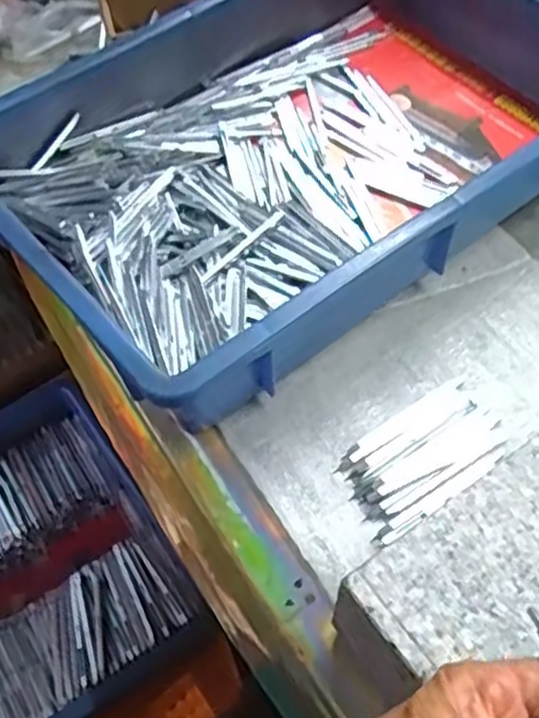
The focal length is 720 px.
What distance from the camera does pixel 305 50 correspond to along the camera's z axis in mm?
630

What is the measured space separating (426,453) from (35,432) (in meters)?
0.430

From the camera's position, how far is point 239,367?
0.384 m

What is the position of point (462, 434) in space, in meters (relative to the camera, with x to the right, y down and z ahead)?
(0.115, 0.045, 0.423)

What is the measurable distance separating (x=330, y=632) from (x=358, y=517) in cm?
6.4

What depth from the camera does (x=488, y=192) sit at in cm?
44.8

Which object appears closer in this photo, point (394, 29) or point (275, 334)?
point (275, 334)

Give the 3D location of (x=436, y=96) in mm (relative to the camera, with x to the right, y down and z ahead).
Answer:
(141, -222, 608)

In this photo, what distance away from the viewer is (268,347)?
1.275 feet

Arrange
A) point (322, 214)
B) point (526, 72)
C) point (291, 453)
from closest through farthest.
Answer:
point (291, 453), point (322, 214), point (526, 72)

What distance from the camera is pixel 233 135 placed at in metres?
0.574

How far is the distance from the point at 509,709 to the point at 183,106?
0.507 m

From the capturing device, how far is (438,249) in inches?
17.91

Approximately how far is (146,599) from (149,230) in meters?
0.308

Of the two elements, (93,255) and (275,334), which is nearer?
(275,334)

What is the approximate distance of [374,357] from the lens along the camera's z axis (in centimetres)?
46.6

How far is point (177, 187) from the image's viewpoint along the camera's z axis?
52.8cm

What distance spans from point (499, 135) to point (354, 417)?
0.290 meters

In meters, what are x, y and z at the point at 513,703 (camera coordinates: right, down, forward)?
(0.079, 0.112, 0.228)

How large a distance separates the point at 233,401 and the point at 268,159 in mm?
218

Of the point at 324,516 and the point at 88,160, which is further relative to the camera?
the point at 88,160

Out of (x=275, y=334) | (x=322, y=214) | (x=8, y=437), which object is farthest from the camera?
(x=8, y=437)

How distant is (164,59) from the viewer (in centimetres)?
56.5
